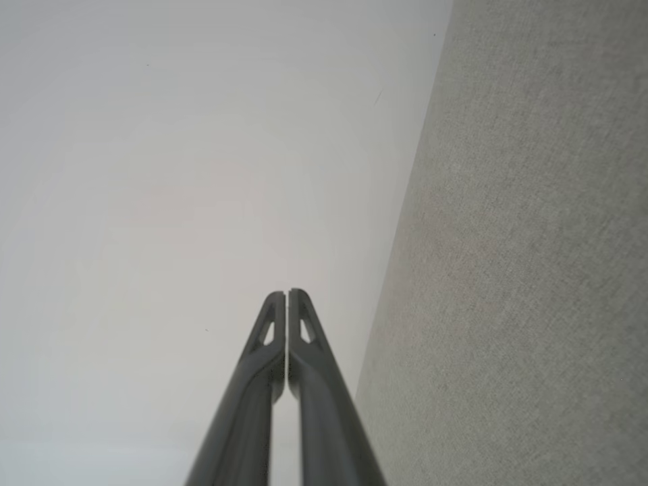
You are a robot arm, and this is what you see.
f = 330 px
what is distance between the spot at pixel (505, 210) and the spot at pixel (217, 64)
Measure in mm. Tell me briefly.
That's roughly 386mm.
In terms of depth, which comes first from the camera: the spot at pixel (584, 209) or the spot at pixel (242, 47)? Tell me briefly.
The spot at pixel (584, 209) is closer to the camera.
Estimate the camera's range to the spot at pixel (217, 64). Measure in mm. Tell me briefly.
That's 418mm.
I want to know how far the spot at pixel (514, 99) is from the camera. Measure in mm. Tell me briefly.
214mm.
